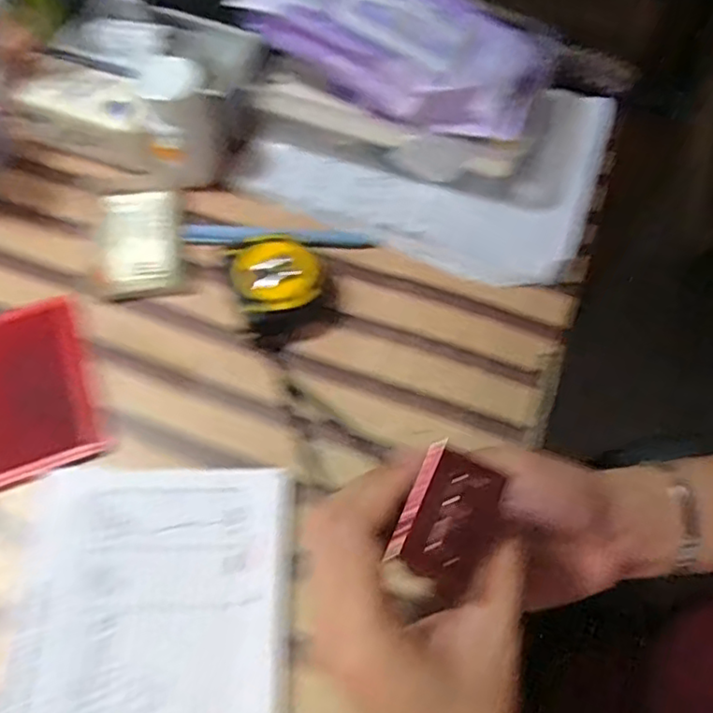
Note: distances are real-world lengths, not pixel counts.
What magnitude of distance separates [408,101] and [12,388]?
336mm

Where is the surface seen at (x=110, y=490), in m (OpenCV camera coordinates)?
(-0.145, 0.079, 0.396)

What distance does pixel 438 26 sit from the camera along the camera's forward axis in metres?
0.482

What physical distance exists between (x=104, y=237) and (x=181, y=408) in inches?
5.93

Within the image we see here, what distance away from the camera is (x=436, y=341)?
1.497ft

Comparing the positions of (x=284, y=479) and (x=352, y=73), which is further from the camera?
(x=352, y=73)

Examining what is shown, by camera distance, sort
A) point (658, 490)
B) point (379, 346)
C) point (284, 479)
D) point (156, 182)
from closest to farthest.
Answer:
point (658, 490), point (284, 479), point (379, 346), point (156, 182)

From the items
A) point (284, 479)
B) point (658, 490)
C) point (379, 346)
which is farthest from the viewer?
point (379, 346)

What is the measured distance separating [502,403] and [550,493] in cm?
12.0

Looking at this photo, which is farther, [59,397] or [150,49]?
[150,49]

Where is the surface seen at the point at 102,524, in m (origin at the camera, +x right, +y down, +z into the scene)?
(-0.146, 0.096, 0.387)

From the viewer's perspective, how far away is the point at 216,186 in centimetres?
51.3

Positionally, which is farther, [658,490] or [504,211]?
[504,211]

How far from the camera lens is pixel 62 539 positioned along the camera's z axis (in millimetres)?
387

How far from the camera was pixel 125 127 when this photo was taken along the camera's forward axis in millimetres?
477

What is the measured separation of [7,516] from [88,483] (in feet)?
0.166

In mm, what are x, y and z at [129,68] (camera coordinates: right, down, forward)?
(-174, -221, 502)

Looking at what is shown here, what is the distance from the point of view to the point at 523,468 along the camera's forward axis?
1.059 ft

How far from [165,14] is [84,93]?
105 mm

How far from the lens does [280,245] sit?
0.448 meters

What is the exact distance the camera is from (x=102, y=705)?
0.348 m

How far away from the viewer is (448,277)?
47.8 centimetres

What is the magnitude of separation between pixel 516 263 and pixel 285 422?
20.4 cm
